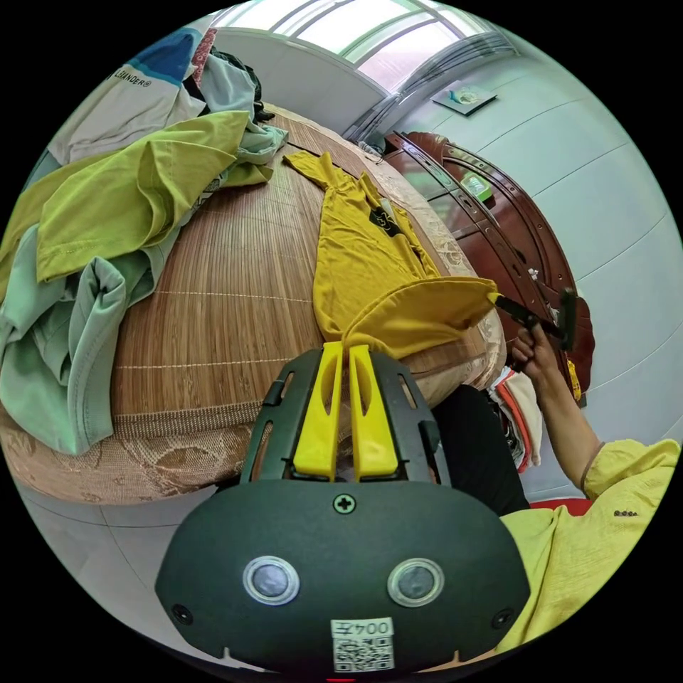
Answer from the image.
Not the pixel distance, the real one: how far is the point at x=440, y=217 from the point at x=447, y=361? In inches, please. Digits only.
51.9
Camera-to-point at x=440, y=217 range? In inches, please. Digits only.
48.3
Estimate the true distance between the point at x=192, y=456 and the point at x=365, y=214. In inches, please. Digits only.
29.5
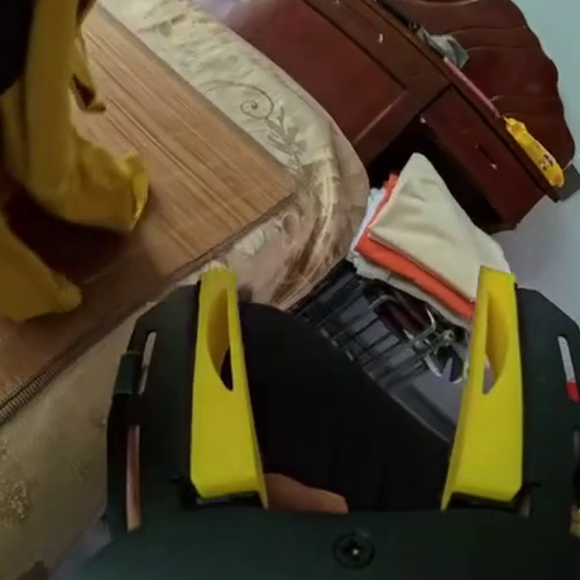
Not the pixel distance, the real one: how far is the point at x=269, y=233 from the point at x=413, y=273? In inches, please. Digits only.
12.8
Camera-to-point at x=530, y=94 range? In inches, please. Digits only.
34.4
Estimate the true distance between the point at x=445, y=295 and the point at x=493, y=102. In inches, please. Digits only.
28.9
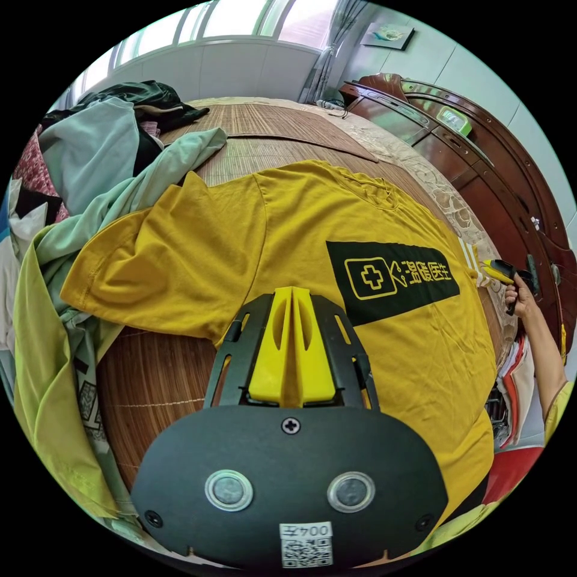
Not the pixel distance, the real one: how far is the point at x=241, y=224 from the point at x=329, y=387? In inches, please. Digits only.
9.9
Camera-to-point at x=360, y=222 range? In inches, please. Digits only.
12.4
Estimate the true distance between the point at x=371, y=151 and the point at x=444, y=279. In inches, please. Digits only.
29.9
